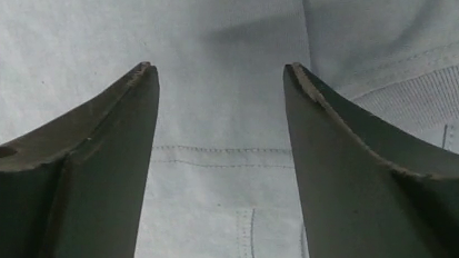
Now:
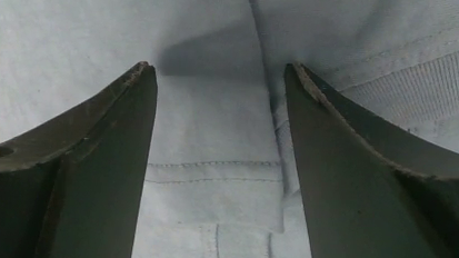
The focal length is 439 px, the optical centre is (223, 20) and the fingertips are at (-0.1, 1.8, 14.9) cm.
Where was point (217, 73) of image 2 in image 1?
[267, 64]
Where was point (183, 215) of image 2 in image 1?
[223, 198]
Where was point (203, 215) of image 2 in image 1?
[242, 199]
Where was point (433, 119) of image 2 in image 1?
out of view
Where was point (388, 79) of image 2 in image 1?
[430, 77]
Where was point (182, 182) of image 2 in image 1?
[225, 167]
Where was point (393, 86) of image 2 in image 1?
[435, 83]
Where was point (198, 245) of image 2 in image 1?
[233, 230]
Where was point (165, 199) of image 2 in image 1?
[206, 182]
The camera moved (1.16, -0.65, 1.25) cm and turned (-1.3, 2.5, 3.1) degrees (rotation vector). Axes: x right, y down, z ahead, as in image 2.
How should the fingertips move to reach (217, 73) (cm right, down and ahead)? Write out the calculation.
In image 1: (267, 64)
Lens distortion: small
Corrected for the turn = (267, 64) rotated by (1.3, -2.5, -3.1) degrees = (250, 52)
Parallax in x = 250 - 217 = 33 px
Pixels from centre = 250 - 223 = 27 px
Depth = (focal length * move right - pixels from centre * move ahead) / parallax = (439 * 1.16 - 27 * 1.25) / 33 = (509.24 - 33.75) / 33 = 475.49 / 33 = 14.4 cm
Right of the camera = (x - centre x) * depth / focal length = (217 - 223) * 14.4 / 439 = -0.2 cm
Down from the camera = (y - centre y) * depth / focal length = (73 - 20) * 14.4 / 439 = 1.7 cm
From the fingertips = (right, down, depth) - fingertips = (-0.2, 1.7, 14.4) - (-0.1, 1.8, 14.9) = (-0.1, -0.1, -0.5) cm
Would the fingertips close on that exact spot? yes
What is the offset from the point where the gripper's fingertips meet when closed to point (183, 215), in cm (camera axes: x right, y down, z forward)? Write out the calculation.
In image 1: (223, 198)
Lens distortion: small
Corrected for the turn = (223, 198) rotated by (1.3, -2.5, -3.1) degrees = (213, 187)
Parallax in x = 213 - 183 = 30 px
Pixels from centre = 213 - 223 = -10 px
Depth = (focal length * move right - pixels from centre * move ahead) / parallax = (439 * 1.16 - (-10) * 1.25) / 30 = (509.24 - (-12.5)) / 30 = 521.74 / 30 = 17.4 cm
Right of the camera = (x - centre x) * depth / focal length = (183 - 223) * 17.4 / 439 = -1.6 cm
Down from the camera = (y - centre y) * depth / focal length = (215 - 20) * 17.4 / 439 = 7.7 cm
From the fingertips = (right, down, depth) - fingertips = (-1.6, 7.7, 17.4) - (-0.1, 1.8, 14.9) = (-1.5, 5.9, 2.5) cm
Would the fingertips close on that exact spot? no
